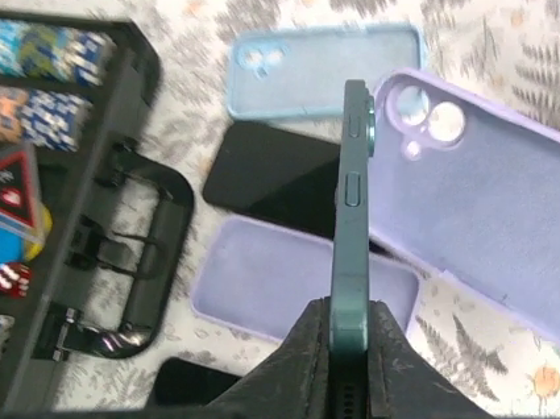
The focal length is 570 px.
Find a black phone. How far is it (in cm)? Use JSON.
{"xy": [270, 182], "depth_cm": 41.0}
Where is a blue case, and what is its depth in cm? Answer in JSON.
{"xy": [290, 65], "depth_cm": 44.5}
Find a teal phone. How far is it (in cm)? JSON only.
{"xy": [348, 301], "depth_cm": 11.1}
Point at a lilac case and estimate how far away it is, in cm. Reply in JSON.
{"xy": [507, 208], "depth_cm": 23.3}
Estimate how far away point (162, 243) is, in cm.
38.9
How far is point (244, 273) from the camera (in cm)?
39.5
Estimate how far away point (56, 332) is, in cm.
35.3
